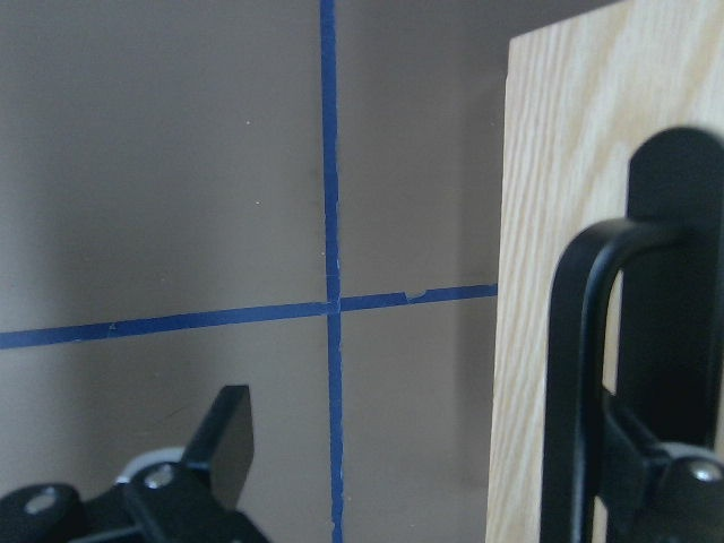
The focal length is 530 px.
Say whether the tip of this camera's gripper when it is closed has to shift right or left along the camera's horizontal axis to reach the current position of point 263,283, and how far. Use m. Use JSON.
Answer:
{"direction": "left", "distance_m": 0.082}

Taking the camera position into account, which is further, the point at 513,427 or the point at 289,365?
the point at 289,365

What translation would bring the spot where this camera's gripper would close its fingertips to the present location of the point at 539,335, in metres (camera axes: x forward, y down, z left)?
(0.067, -0.011, -0.060)

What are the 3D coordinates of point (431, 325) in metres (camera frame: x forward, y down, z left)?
(0.393, 0.041, -0.045)

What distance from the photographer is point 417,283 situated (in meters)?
0.382

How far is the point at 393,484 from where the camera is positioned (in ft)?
1.358

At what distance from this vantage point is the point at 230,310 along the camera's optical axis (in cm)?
34.2

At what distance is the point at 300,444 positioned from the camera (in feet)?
1.247

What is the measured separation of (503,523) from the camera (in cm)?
25.0

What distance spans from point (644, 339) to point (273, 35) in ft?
0.881

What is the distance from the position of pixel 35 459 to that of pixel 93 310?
10.1 centimetres

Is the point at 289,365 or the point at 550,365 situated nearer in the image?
the point at 550,365

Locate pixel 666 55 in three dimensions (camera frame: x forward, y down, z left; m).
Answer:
(0.173, -0.070, -0.097)

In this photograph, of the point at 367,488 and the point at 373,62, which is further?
the point at 367,488

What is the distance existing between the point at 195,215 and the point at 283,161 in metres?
0.064

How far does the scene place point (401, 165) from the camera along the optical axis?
0.358 m

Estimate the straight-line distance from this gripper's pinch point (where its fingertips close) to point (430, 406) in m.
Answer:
0.260

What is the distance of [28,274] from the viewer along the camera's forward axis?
30.0 centimetres

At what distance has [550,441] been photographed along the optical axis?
136mm

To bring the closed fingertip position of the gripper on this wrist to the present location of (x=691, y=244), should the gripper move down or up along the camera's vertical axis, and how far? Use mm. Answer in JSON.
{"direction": "up", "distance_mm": 45}

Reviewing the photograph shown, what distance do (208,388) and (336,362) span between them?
0.087m

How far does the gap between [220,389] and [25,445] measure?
11.7 cm

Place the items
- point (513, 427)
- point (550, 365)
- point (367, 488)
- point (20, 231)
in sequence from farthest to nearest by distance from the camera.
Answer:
point (367, 488) → point (20, 231) → point (513, 427) → point (550, 365)

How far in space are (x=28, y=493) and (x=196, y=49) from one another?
27.1 cm

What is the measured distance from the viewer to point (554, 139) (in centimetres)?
22.2

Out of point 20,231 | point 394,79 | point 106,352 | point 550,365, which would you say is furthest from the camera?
point 394,79

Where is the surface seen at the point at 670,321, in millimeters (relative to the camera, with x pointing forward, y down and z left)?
(138, 14, -78)
